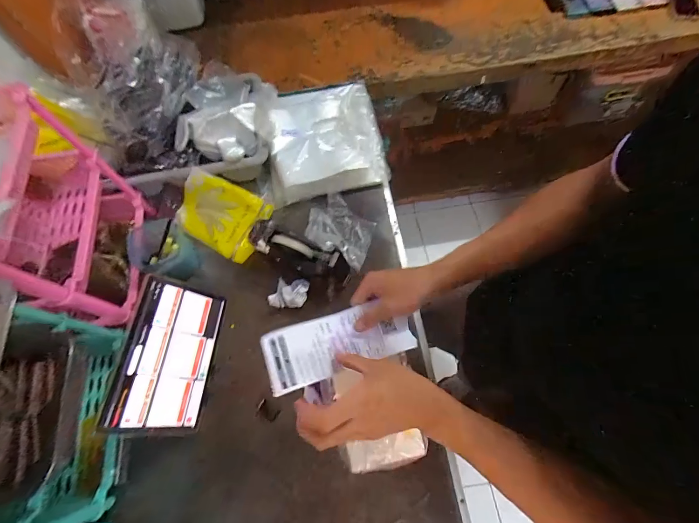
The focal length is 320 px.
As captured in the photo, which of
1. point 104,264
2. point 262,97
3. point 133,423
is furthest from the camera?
point 262,97

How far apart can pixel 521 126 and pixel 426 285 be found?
151.4 centimetres

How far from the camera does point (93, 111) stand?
68.2cm

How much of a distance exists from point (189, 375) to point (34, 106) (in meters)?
0.495

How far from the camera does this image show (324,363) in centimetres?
42.3

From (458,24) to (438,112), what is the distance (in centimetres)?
54.0

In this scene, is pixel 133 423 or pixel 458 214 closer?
pixel 133 423

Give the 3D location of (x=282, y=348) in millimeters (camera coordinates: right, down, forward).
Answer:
(-88, 114, 417)

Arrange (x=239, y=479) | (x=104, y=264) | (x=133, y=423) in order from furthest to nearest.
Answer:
(x=104, y=264)
(x=239, y=479)
(x=133, y=423)

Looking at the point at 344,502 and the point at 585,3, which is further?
the point at 585,3

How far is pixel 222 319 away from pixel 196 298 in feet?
0.226

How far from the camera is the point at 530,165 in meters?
1.661

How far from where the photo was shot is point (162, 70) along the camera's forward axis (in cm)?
68.6

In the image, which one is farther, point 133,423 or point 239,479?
point 239,479

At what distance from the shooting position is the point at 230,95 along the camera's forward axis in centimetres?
76.7

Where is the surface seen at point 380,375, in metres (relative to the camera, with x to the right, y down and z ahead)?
(0.036, 0.136, 0.377)

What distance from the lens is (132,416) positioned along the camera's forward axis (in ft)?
1.641

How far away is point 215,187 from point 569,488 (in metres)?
0.759

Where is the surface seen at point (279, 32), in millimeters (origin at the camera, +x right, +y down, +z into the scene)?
(-230, -751, 1039)

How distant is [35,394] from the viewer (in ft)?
1.427

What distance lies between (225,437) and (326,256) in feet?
1.244

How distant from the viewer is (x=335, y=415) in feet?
1.123

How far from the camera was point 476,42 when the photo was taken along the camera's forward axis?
1.063 metres
